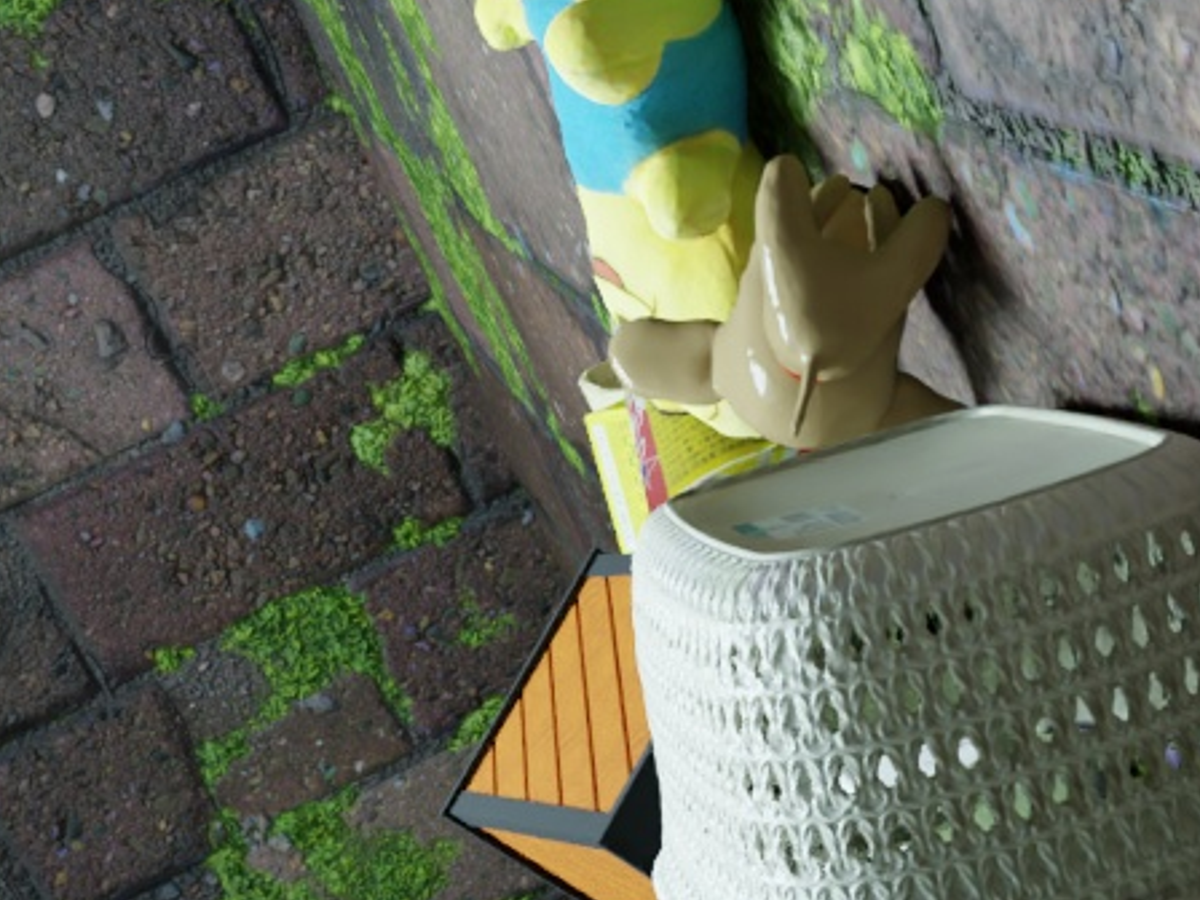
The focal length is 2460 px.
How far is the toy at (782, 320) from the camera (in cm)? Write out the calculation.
Opposite edges: (618, 388), (930, 388)
Physical span ≈ 10.2 cm
Span in the image = 930 - 618 = 312 px
Depth = focal length × physical span / span in the image = 2460 × 10.2 / 312 = 80.4 cm
